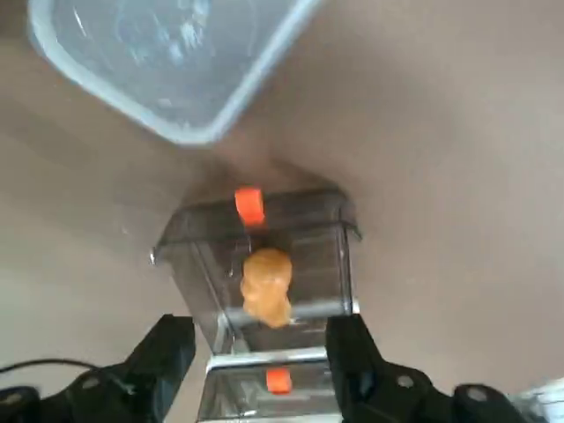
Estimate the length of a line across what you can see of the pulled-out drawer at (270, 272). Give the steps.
Real size ≈ 14.9 cm
Opposite edges: (176, 283), (350, 264)
Size in the image = √((350 − 176)² + (283 − 264)²) = 175 px
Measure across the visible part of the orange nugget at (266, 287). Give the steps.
Real size ≈ 3.5 cm
Opposite edges: (240, 287), (288, 288)
Size in the image = √((288 − 240)² + (288 − 287)²) = 48 px
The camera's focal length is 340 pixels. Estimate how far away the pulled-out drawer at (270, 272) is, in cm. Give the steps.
Distance = focal length × real size / size in the image = 340 × 14.9 / 175 = 28.9 cm
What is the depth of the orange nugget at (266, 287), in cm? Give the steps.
Distance = focal length × real size / size in the image = 340 × 3.5 / 48 = 24.8 cm
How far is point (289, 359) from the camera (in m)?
0.260
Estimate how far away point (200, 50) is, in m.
0.183
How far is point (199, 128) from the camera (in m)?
0.208
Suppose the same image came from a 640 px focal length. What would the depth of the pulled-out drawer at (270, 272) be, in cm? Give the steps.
Distance = focal length × real size / size in the image = 640 × 14.9 / 175 = 54.5 cm
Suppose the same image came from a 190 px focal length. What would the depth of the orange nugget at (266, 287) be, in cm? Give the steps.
Distance = focal length × real size / size in the image = 190 × 3.5 / 48 = 13.9 cm
